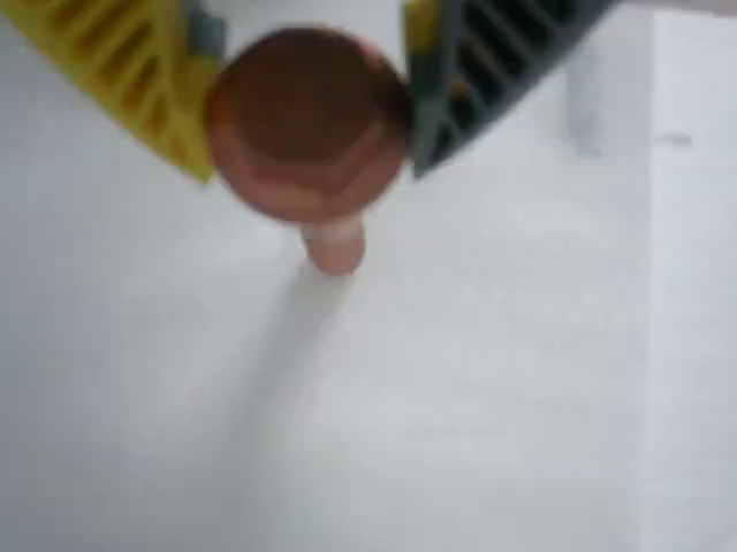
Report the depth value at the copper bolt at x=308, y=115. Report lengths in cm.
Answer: 8
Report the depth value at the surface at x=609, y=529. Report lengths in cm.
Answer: 22
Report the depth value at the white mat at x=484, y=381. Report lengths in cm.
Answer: 20
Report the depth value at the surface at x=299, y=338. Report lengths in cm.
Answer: 20
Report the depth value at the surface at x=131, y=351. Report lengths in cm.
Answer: 20
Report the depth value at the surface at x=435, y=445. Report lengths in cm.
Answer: 21
